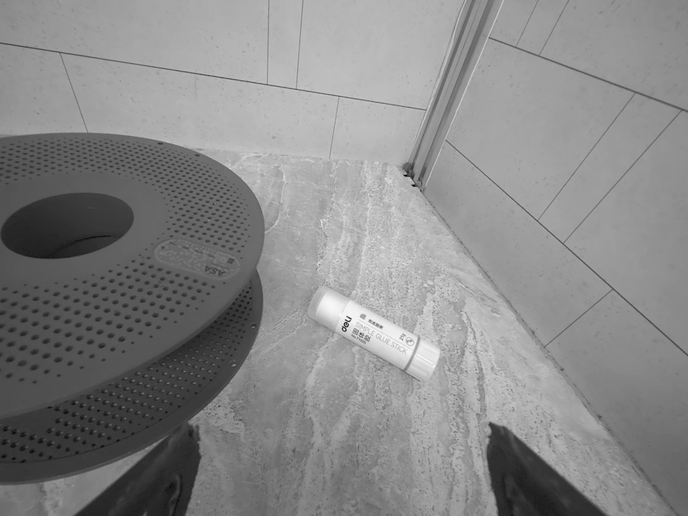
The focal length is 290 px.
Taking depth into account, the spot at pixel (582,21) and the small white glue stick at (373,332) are 0.344 metres apart.
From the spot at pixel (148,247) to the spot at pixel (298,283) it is 0.123 metres.
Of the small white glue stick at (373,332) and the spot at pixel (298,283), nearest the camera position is the small white glue stick at (373,332).
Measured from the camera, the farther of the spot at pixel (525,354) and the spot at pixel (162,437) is the spot at pixel (525,354).
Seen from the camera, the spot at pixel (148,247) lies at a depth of 0.142 metres.
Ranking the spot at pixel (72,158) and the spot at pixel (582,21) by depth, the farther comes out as the spot at pixel (582,21).
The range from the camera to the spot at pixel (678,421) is 0.225 metres.
